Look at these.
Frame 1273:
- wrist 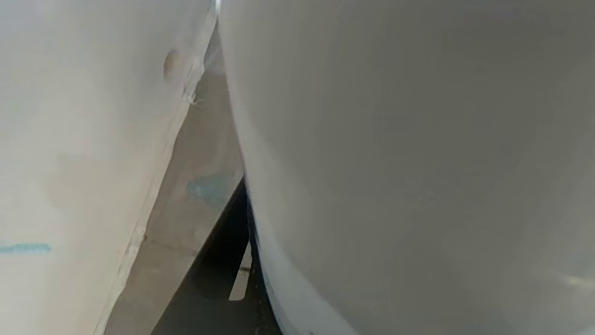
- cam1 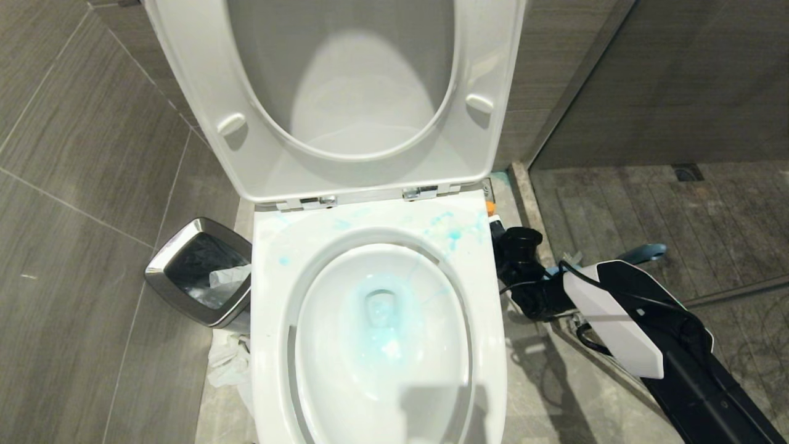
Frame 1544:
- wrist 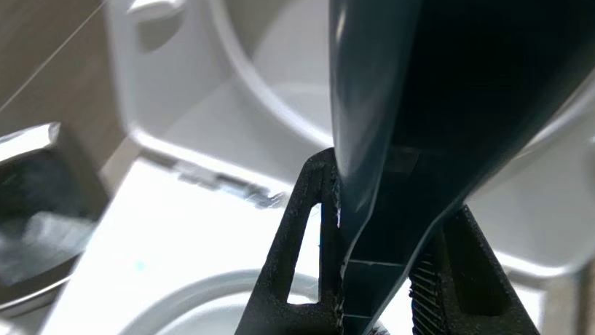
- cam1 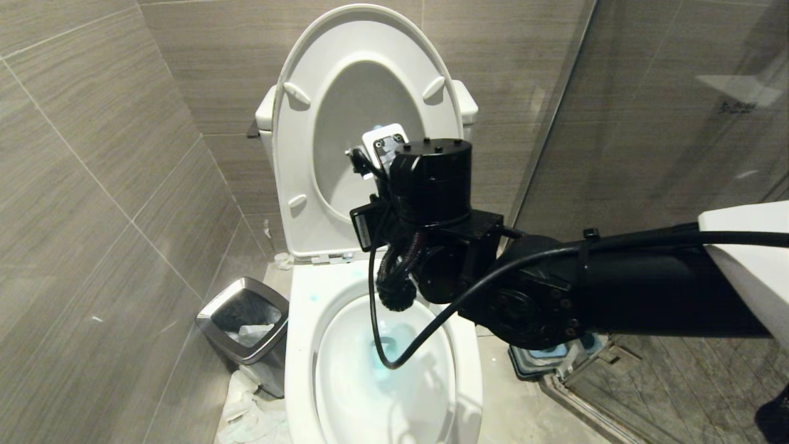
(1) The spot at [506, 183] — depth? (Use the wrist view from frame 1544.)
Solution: ~0.32m
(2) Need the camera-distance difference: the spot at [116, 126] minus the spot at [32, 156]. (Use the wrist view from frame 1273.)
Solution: ~0.05m
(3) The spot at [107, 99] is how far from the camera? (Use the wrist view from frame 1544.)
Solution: ~0.90m
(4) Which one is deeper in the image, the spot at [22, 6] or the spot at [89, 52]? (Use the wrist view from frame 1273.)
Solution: the spot at [89, 52]
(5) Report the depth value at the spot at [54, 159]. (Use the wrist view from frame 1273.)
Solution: ~0.19m
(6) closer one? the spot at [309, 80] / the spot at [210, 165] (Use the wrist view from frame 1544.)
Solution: the spot at [309, 80]
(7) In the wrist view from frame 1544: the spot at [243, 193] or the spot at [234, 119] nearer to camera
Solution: the spot at [234, 119]
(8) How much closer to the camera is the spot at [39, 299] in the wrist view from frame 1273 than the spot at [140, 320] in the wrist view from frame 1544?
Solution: 0.19m
